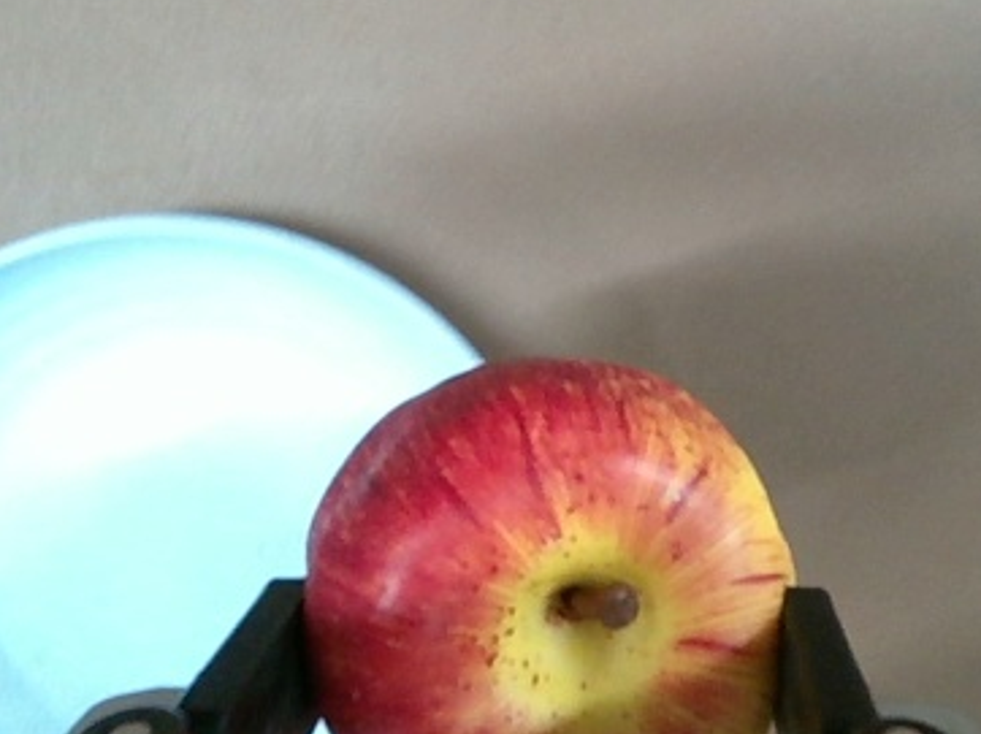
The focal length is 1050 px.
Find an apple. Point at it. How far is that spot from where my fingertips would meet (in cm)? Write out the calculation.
Where the fingertips would meet: pixel (546, 669), depth ~ 16.4 cm
Apple: pixel (554, 556), depth ~ 13.5 cm
Forward = object depth - fingertip depth = 13.5 - 16.4 = -2.9 cm
Right of the fingertips ~ 0.3 cm
Down from the fingertips ~ -2.6 cm
Total distance = sqrt(forward**2 + right**2 + down**2) = sqrt((-2.9)**2 + 0.3**2 + (-2.6)**2) = 3.9 cm
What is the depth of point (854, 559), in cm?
31.6
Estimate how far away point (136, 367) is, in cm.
28.1
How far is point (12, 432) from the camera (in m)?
0.280
